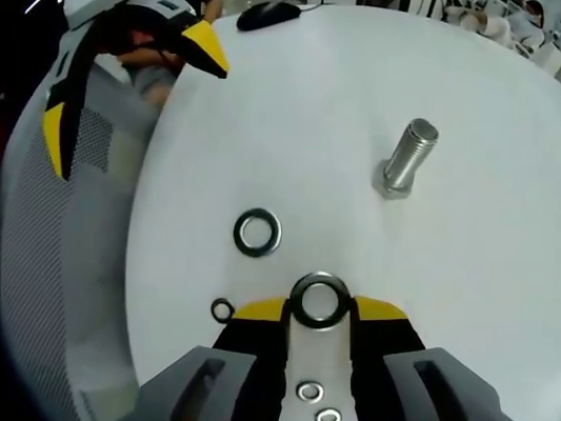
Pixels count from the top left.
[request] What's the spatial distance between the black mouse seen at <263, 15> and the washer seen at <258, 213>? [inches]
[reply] 12.4 inches.
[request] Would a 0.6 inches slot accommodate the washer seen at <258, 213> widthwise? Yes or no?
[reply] No.
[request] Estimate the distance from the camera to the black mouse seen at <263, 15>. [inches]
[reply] 10.0 inches.
